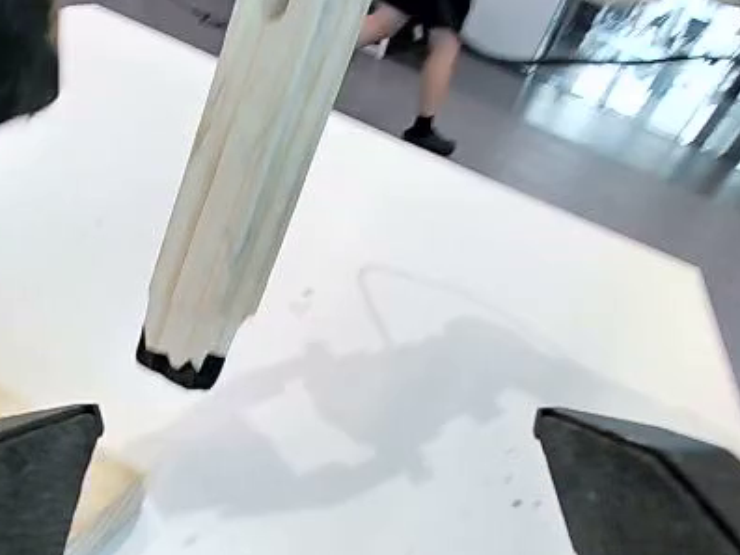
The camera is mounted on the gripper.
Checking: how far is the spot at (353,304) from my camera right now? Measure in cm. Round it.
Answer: 35 cm
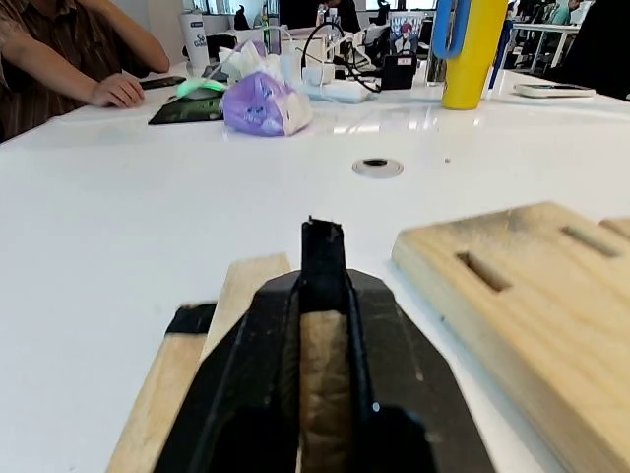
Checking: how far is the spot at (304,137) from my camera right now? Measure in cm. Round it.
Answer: 45 cm
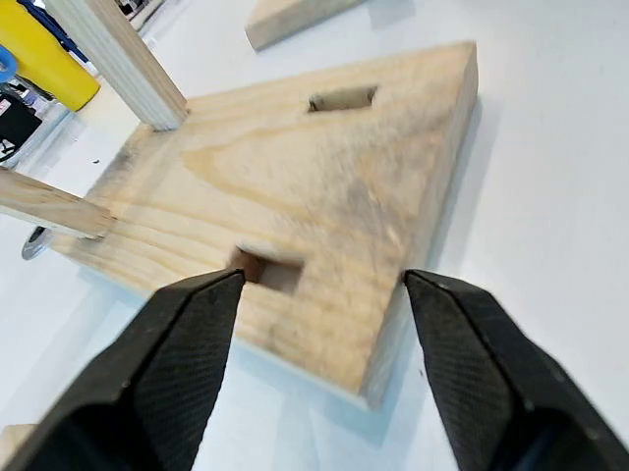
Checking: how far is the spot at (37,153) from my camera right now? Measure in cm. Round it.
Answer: 53 cm
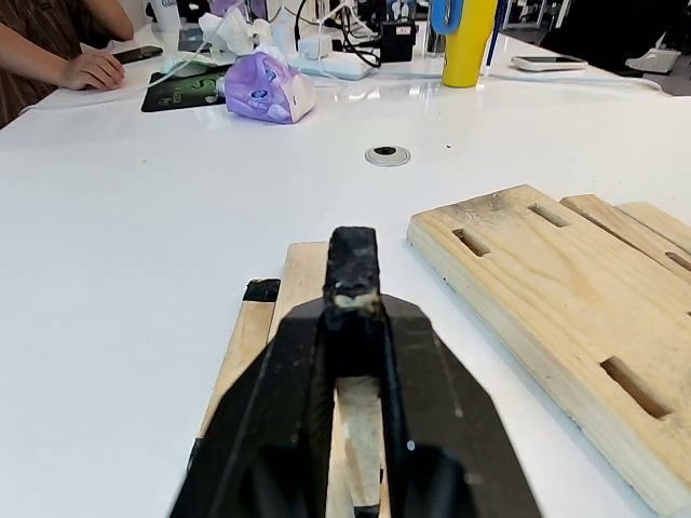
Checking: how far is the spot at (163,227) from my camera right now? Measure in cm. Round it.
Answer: 28 cm
